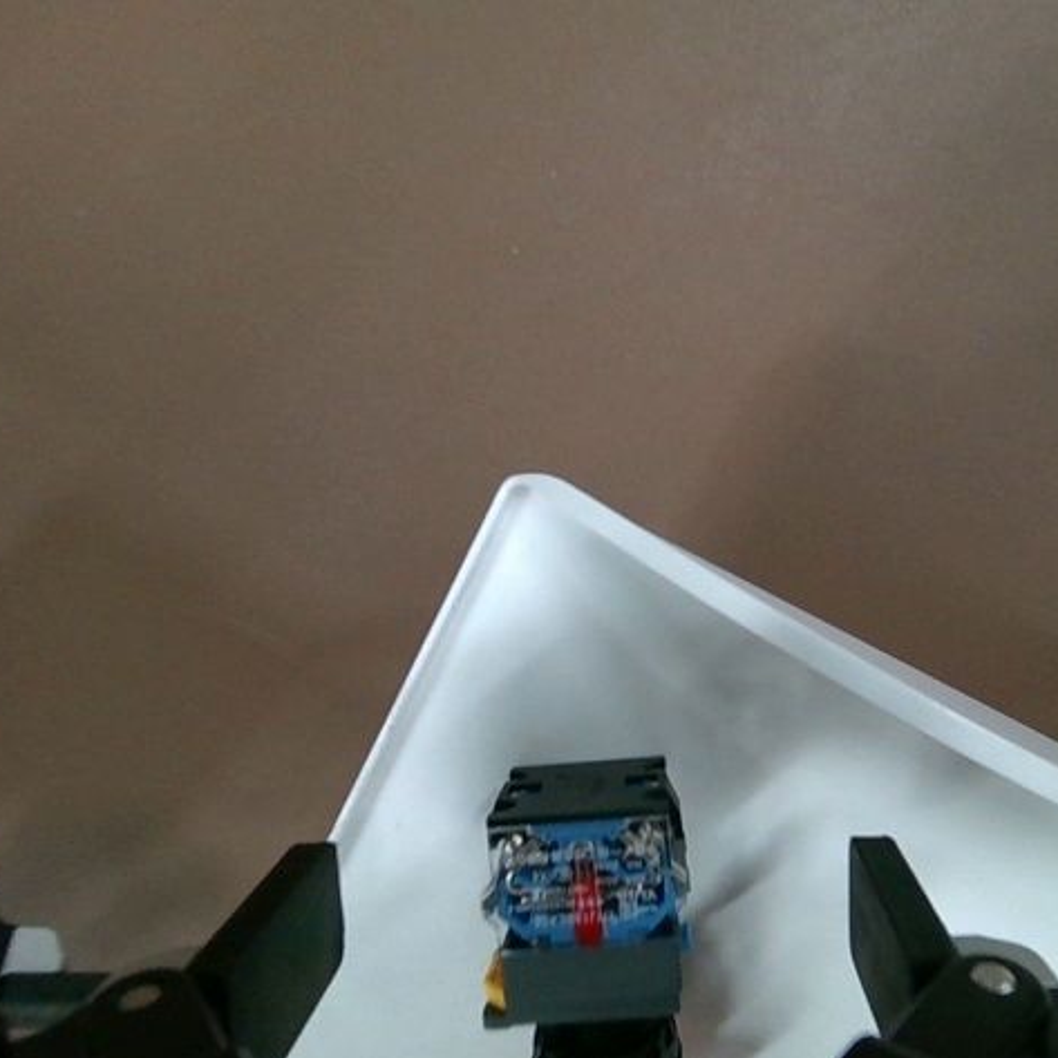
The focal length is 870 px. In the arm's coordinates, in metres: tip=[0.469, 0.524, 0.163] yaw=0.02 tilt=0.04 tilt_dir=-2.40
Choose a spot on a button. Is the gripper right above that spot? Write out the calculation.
Button: pixel (582, 895)
Going straight down, the gripper lands at: (594, 855)
Gap right in the picture ≈ -0.001 m
Gap up in the picture ≈ -0.001 m
Picture right, in the arm's axes = (cos(yaw), sin(yaw)) = (cos(0.02), sin(0.02)) = (1.000, 0.020)
Picture up, in the arm's axes = (-sin(yaw), cos(yaw)) = (-0.020, 1.000)
Move = gap right * picture right + gap up * picture up = -0.001 * (1.000, 0.020) + (-0.001) * (-0.020, 1.000) = (-0.001, -0.001) m
Target = tip + move = (0.469, 0.524) + (-0.001, -0.001) = (0.468, 0.523) m
Distance to move = sqrt((-0.001)^2 + (-0.001)^2) = 0.001 m
Lined up (within 0.02 m)? 0.001 < 0.02, so yes
